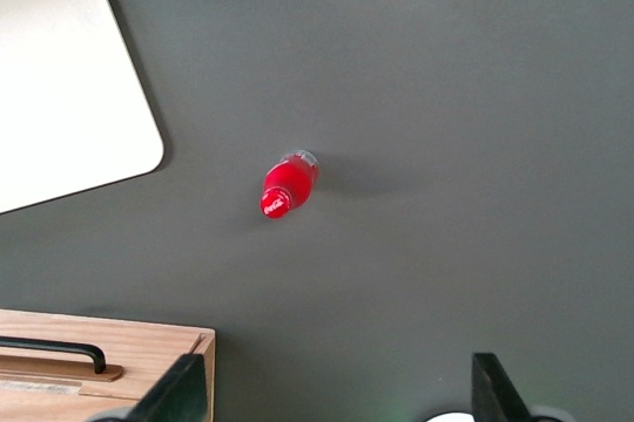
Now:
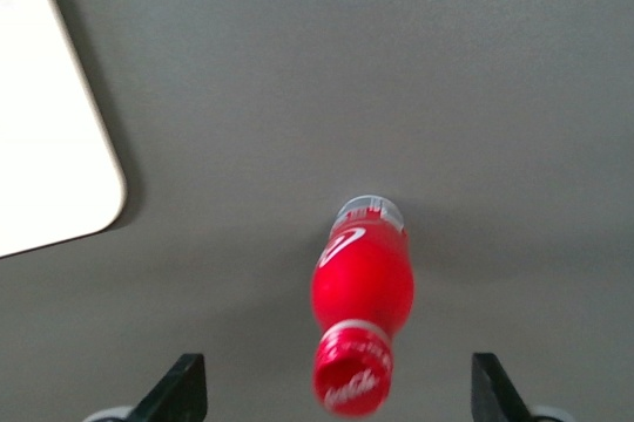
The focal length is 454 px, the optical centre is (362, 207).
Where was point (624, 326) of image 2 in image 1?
[439, 220]
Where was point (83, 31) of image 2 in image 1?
[142, 64]
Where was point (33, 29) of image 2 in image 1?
[116, 64]
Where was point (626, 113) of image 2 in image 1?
[429, 104]
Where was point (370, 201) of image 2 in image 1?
[297, 151]
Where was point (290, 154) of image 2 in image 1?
[254, 128]
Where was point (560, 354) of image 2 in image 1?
[406, 237]
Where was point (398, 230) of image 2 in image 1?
[310, 164]
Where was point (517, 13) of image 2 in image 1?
[369, 54]
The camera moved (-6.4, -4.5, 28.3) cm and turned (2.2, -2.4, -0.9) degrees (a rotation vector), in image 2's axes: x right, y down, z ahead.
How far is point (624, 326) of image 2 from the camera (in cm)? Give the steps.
Same point in image 1: (439, 220)
Lens distortion: small
With the camera's turn undone = (439, 220) rotated by (-2.2, 2.4, 0.9) degrees = (459, 239)
Shift in x = 459 - 624 = -165 px
Pixels from centre = 459 - 362 = 97 px
Depth = (focal length × move right - pixels from centre × move ahead) / shift = (454 × (-6.4) - 97 × 28.3) / (-165) = (-2905.6 - 2745.1) / (-165) = -5650.7 / (-165) = 34.2 cm
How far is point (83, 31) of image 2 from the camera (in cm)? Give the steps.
Same point in image 1: (142, 64)
Lens distortion: small
With the camera's turn undone = (142, 64) rotated by (-2.2, 2.4, 0.9) degrees = (169, 82)
Shift in x = 169 - 83 = 86 px
Pixels from centre = 169 - 362 = -193 px
Depth = (focal length × move right - pixels from centre × move ahead) / shift = (454 × (-6.4) - (-193) × 28.3) / 86 = (-2905.6 - (-5461.9)) / 86 = 2556.3 / 86 = 29.7 cm
